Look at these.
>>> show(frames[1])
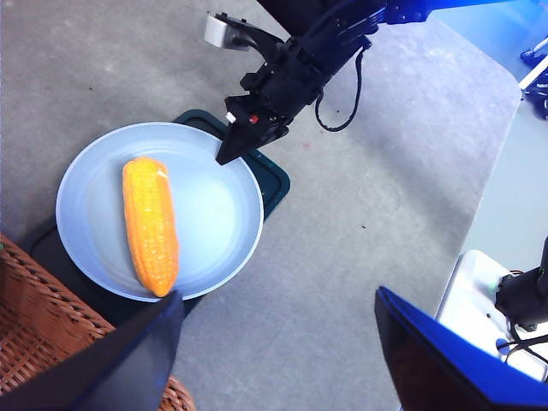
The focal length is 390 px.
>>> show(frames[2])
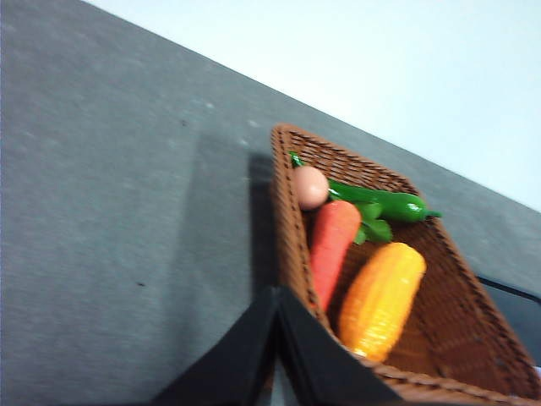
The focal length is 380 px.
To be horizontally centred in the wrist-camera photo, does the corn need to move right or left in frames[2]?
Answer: Left.
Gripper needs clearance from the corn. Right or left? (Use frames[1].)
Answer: Right.
